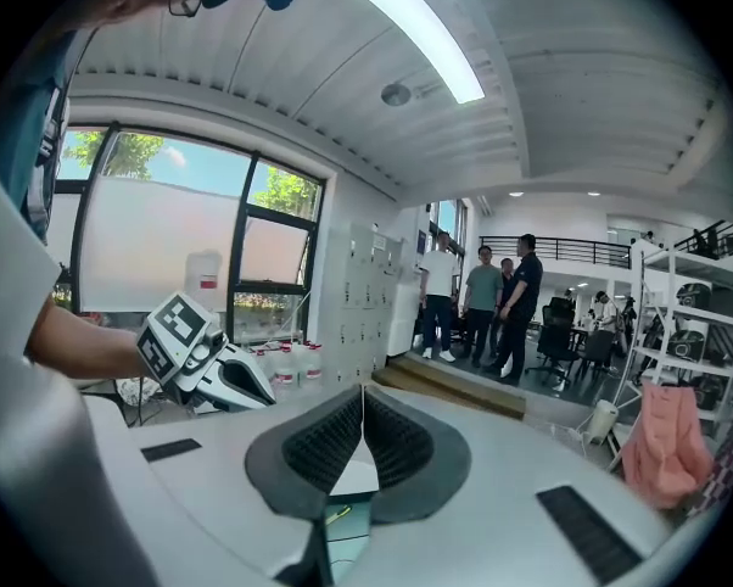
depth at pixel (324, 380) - 2.48 m
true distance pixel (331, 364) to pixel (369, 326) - 0.77 m
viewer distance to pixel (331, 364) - 2.38 m
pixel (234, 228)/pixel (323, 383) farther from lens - pixel (323, 383)
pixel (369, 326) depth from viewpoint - 2.70 m
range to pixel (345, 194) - 2.71 m
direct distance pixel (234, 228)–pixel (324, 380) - 2.45 m
